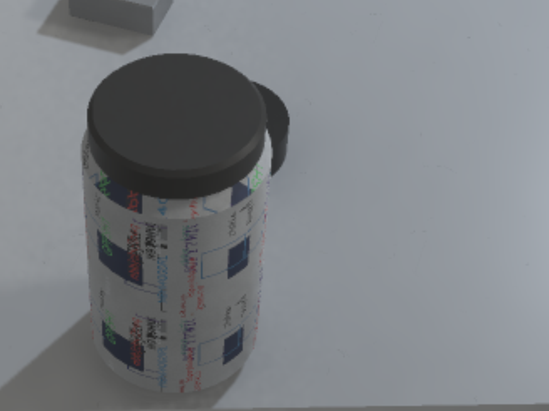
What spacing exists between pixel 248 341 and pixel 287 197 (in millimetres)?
101

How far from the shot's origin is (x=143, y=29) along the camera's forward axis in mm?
728

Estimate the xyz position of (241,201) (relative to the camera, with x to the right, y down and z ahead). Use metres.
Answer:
(-0.012, -0.001, 0.504)

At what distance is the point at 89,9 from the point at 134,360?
0.238m

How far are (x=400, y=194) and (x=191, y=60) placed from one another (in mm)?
175

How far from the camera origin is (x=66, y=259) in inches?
24.62

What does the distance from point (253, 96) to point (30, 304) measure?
160mm

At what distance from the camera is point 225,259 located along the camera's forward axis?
521mm

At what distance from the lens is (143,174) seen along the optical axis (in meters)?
0.485

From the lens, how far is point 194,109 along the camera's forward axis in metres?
0.505

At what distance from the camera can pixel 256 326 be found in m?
0.586

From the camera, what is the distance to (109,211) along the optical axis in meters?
0.505

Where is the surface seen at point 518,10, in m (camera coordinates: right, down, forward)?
(0.130, -0.104, 0.760)

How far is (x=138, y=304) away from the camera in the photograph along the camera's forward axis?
53.5cm

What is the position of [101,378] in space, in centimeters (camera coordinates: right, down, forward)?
(-7.2, 7.2, 58.4)

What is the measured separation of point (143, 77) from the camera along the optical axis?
0.515 m
